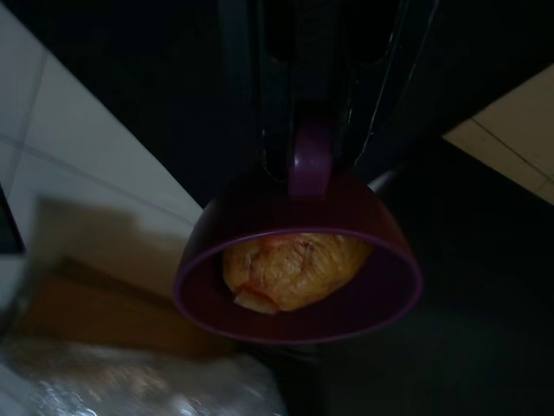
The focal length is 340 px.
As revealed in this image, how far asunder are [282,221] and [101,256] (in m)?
0.959

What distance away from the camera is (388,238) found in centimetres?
10.2

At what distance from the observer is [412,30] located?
6.1 centimetres

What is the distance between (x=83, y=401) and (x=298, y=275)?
675 millimetres

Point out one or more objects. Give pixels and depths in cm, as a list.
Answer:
- purple bowl (299, 212): 9.8 cm

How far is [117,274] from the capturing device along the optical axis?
0.943 metres

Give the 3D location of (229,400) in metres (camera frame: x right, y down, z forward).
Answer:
(-0.097, 0.380, 0.682)

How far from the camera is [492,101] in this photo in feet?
2.505

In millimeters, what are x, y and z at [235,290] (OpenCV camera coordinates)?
(-20, 37, 162)

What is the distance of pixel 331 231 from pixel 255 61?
0.052m

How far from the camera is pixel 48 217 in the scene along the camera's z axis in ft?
2.843

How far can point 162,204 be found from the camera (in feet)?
2.810

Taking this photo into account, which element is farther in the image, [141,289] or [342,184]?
[141,289]

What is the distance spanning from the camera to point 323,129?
0.253 feet

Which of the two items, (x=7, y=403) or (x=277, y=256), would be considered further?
(x=7, y=403)

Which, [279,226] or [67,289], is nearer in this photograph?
[279,226]

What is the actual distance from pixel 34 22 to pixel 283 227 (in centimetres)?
80.4

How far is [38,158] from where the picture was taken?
30.81 inches
